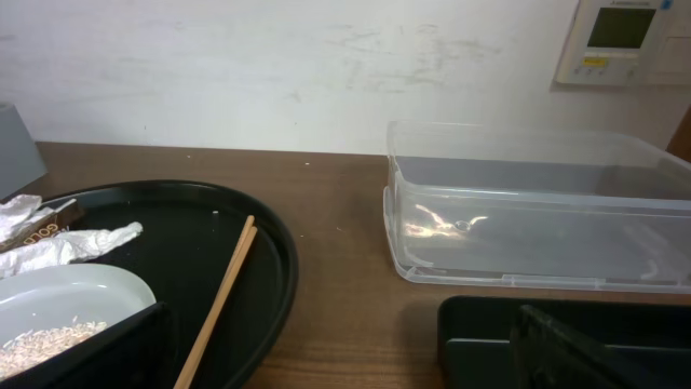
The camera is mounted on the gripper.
Best lateral move for the gripper to clear the chopstick located at (x=241, y=249): right.
In the image, the sideways direction toward the shallow black tray located at (x=190, y=214) for the gripper is left.
